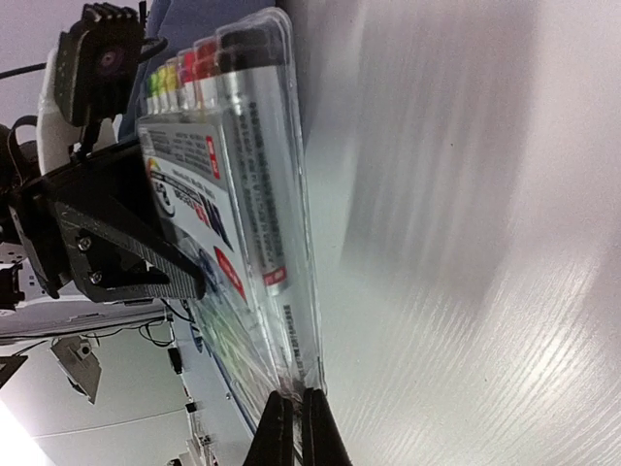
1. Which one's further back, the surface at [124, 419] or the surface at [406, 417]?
The surface at [124, 419].
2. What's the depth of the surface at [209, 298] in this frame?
5.8 inches.
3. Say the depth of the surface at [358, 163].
7.8 inches.
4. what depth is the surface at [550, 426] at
4.0 inches.
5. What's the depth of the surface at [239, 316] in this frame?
4.5 inches.
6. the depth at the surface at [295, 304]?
3.7 inches.
